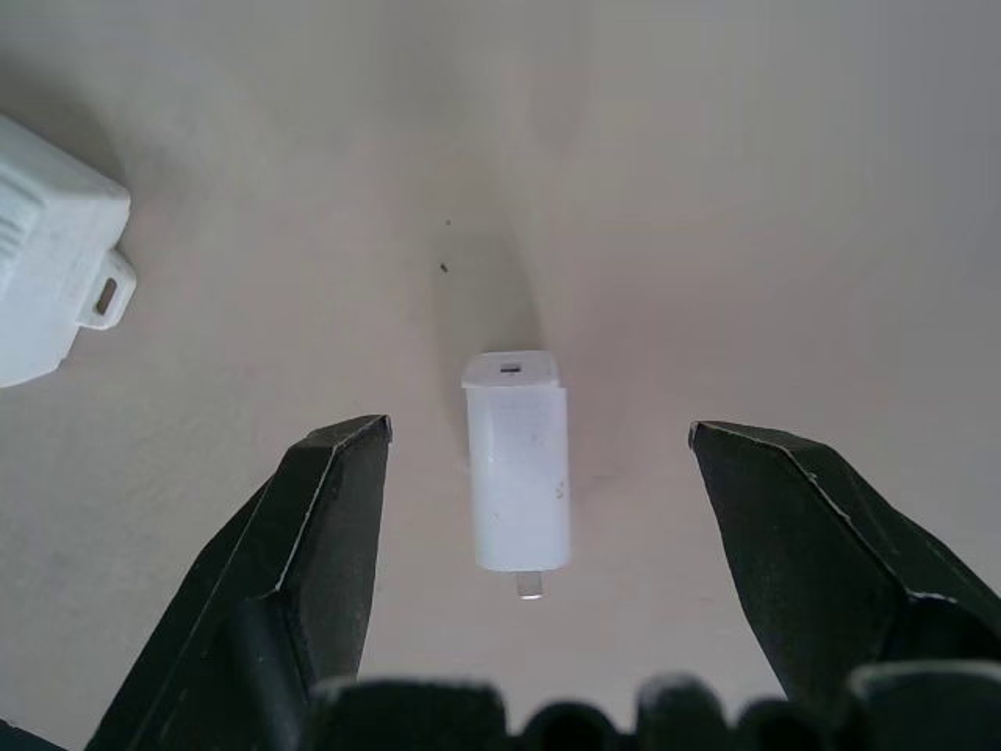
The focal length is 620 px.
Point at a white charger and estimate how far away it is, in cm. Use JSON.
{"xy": [520, 462], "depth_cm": 14.3}
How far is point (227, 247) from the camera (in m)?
0.160
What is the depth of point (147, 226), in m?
0.157
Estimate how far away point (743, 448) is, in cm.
8.8
